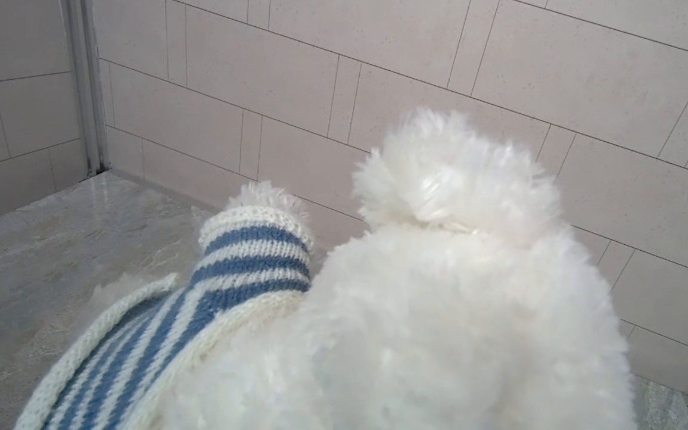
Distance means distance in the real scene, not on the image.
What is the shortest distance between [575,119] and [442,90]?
0.639 ft

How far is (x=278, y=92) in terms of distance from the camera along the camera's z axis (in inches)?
27.01

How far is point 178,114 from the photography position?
0.783 meters

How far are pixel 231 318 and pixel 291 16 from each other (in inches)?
22.70

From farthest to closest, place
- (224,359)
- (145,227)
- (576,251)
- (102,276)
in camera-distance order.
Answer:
1. (145,227)
2. (102,276)
3. (224,359)
4. (576,251)

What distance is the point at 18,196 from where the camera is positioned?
79.6cm

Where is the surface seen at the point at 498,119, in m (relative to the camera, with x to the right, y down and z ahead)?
(0.232, -0.132, 0.564)

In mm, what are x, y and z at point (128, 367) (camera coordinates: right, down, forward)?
(-70, 47, 150)

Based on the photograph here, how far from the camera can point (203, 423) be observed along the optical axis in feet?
0.390

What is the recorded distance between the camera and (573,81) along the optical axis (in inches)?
19.77

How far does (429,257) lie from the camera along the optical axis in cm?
8.5

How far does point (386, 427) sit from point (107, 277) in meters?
0.655

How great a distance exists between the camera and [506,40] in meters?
0.517

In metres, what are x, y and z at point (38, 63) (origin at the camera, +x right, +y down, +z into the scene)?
(-0.498, -0.241, 0.747)

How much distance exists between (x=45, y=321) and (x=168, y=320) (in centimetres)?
51.1

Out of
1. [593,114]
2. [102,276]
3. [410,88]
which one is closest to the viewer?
[593,114]

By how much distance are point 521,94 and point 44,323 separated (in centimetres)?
67.7

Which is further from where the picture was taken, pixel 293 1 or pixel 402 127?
pixel 293 1

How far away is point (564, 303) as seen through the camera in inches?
3.21

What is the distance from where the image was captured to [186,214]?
0.783m

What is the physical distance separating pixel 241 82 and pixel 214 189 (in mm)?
215
